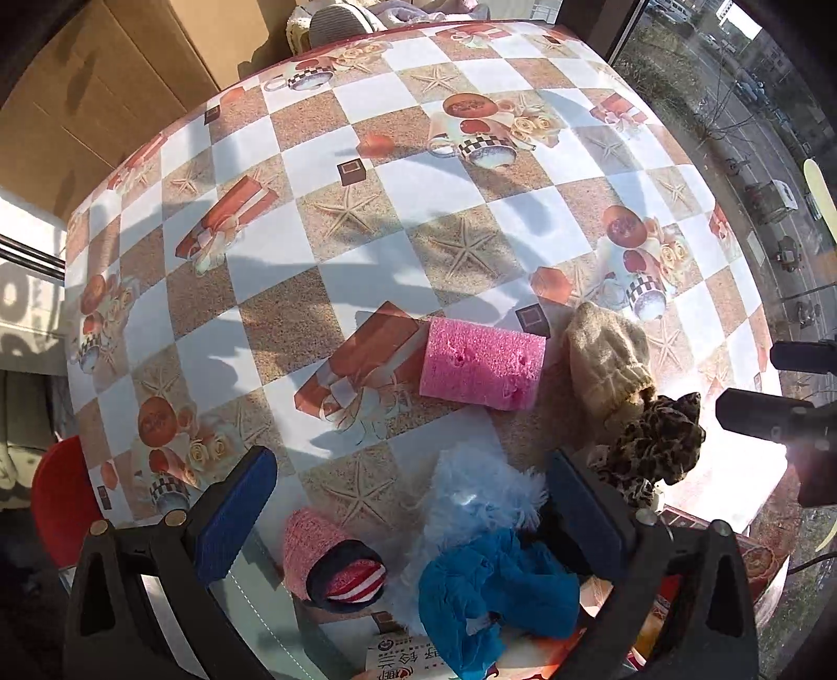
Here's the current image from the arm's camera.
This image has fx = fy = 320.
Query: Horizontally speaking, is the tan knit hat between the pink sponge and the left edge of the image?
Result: no
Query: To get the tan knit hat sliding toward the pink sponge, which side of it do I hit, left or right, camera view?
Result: right
